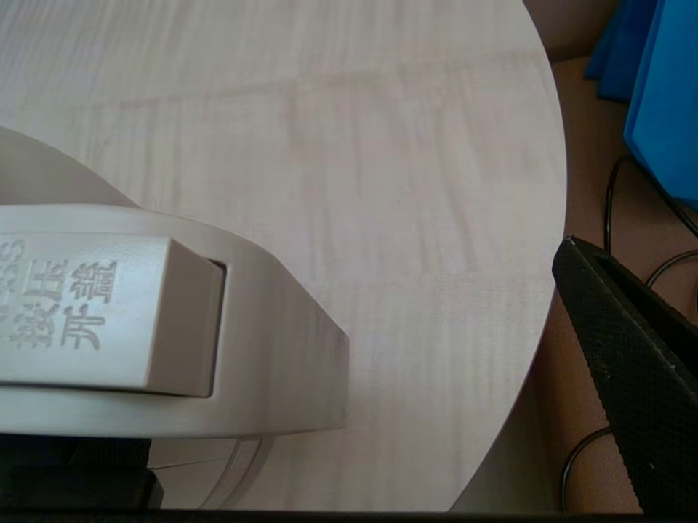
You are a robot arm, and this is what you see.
From where this photo was taken, how far away is the point at (448,95)? Answer: 26.2 centimetres.
From where this photo was taken, how far away is the point at (318,492)? Answer: 20.9 centimetres.
From where this photo was taken, how far away is the point at (627,223)? Answer: 52.0 centimetres.
From where this photo was taken, how far away is the point at (295,162)? Answer: 26.1 centimetres.
